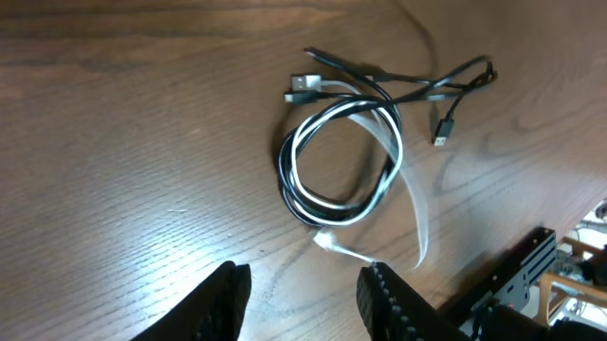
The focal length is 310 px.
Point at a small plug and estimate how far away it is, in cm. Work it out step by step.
Position in the image: (446, 123)
Edge pixels: (437, 145), (447, 119)
Size in the image = sqrt((447 - 437)^2 + (145 - 119)^2) = 28 px
True size ≈ 3.1 cm
Depth = focal length * true size / size in the image = 310 * 3.1 / 28 = 34.3 cm
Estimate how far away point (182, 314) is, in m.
0.06
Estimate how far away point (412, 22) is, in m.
0.31
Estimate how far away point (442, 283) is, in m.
0.40
